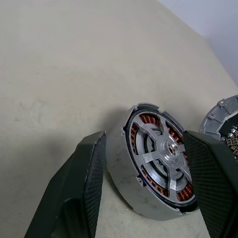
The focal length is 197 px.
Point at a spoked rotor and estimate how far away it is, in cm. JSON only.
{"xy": [162, 149], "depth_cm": 14.0}
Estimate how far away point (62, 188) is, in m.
0.06
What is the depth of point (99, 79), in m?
0.19
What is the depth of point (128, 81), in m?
0.22
